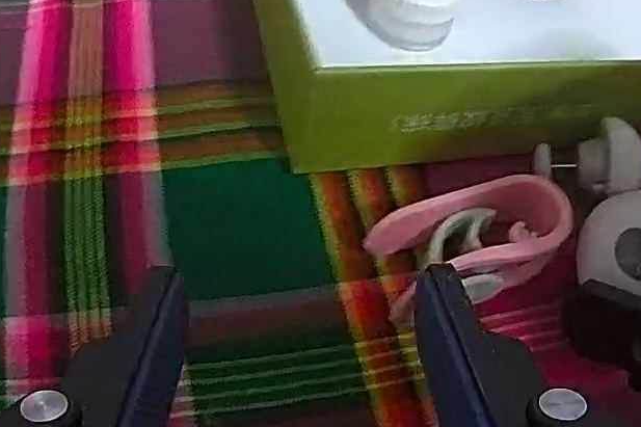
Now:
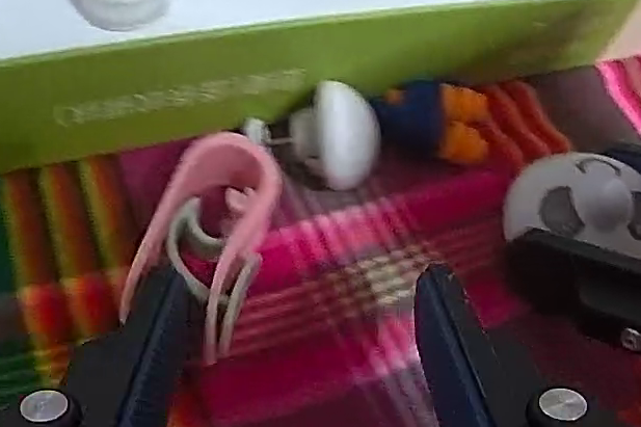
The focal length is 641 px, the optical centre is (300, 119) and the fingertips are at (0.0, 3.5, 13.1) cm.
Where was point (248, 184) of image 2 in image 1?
[551, 204]
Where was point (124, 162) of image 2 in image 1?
[429, 173]
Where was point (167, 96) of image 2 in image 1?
[487, 116]
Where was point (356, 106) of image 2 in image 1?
[634, 141]
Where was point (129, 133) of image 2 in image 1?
[443, 146]
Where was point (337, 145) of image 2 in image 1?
[620, 174]
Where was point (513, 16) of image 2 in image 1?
out of view
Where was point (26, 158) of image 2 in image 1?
[348, 160]
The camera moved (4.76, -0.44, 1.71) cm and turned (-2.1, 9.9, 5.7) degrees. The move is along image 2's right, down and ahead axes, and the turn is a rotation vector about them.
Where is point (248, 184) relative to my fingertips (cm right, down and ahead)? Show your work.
Same point in image 1: (551, 204)
Lens distortion: too large to triangulate
Estimated depth ≈ 14.0 cm
Right of the camera = (x − centre x) × depth / focal length = (248 − 300) × 14.0 / 641 = -1.1 cm
Down from the camera = (y − centre y) × depth / focal length = (184 − 119) × 14.0 / 641 = 1.4 cm
Offset = (right, down, depth) − fingertips = (-1.1, 1.4, 14.0) − (0.0, 3.5, 13.1) = (-1.1, -2.1, 0.9) cm
Is that point where the fingertips would close? maybe
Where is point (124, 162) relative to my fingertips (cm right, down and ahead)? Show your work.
Same point in image 1: (429, 173)
Lens distortion: small
With the camera's turn undone = (429, 173) rotated by (2.1, -9.9, -5.7) degrees = (320, 141)
Parallax in x = 320 − 124 = 196 px
Pixels from centre = 320 − 300 = 20 px
Depth = (focal length × move right − pixels from centre × move ahead) / parallax = (641 × 4.76 − 20 × 1.71) / 196 = (3051.16 − 34.2) / 196 = 3016.96 / 196 = 15.4 cm
Right of the camera ≈ -4.4 cm
Down from the camera ≈ 1.1 cm
Offset = (right, down, depth) − fingertips = (-4.4, 1.1, 15.4) − (0.0, 3.5, 13.1) = (-4.4, -2.4, 2.3) cm
Is that point where the fingertips would close? no
